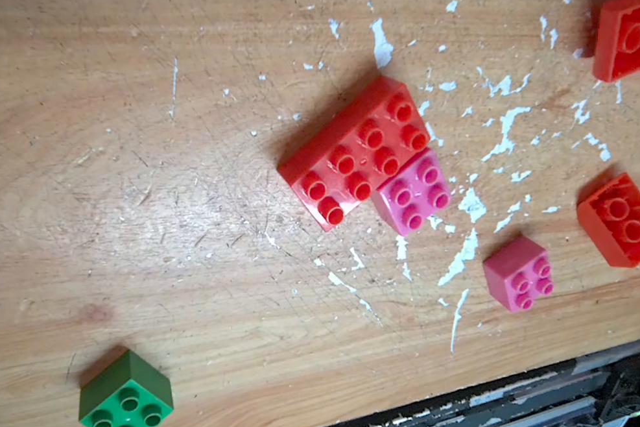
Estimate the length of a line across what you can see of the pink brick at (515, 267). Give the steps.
Real size ≈ 3.6 cm
Endpoints: (502, 249), (537, 298)
Size in the image = √((537 − 502)² + (298 − 249)²) = 60 px
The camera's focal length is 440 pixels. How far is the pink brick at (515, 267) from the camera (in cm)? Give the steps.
Distance = focal length × real size / size in the image = 440 × 3.6 / 60 = 26.4 cm
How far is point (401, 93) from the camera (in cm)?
18.5
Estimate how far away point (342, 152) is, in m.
0.185
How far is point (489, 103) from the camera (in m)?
0.225
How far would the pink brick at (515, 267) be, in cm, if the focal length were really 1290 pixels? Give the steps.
Distance = focal length × real size / size in the image = 1290 × 3.6 / 60 = 77.4 cm
